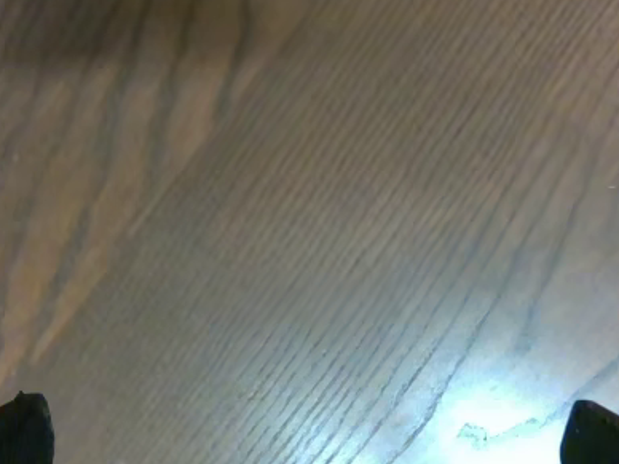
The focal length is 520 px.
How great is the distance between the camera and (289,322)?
24.1 cm

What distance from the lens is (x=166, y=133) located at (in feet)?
0.752

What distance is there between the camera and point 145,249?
0.770ft

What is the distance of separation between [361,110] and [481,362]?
0.433 feet

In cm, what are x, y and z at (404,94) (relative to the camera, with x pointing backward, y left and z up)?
(-23.1, -4.2, 6.0)

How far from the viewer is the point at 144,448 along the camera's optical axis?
0.806 feet

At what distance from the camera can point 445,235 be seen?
23.9cm

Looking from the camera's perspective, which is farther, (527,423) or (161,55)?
(527,423)

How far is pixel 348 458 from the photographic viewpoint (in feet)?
0.821

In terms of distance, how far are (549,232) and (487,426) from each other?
0.099 m

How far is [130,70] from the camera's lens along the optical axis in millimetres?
226

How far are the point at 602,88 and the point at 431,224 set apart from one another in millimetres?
97

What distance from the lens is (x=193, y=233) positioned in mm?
235

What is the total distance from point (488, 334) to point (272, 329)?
0.339 feet

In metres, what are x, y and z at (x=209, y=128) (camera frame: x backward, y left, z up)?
(-0.230, 0.044, 0.045)

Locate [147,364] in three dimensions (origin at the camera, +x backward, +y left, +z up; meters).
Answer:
(-0.241, 0.076, -0.063)

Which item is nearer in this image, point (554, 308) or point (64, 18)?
point (64, 18)

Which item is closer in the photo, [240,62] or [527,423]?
[240,62]

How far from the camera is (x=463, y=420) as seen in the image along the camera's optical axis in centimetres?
25.0

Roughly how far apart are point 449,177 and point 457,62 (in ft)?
0.165

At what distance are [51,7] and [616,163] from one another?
25.9 centimetres
